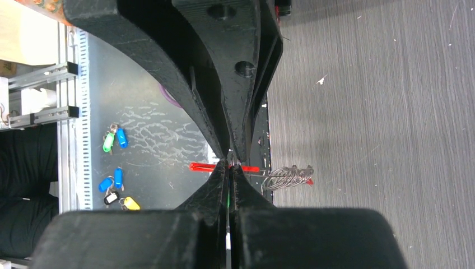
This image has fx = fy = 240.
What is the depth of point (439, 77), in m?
0.368
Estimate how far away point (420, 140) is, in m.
0.375
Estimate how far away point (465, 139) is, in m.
0.356
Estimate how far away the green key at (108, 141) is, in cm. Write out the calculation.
Physical size ~ 4.8 cm
Endpoints: (106, 152), (110, 133)
Size in pixels = sqrt((110 - 106)**2 + (152 - 133)**2) = 19 px
Depth = focal length * physical size / size in pixels = 240 * 4.8 / 19 = 60.6 cm
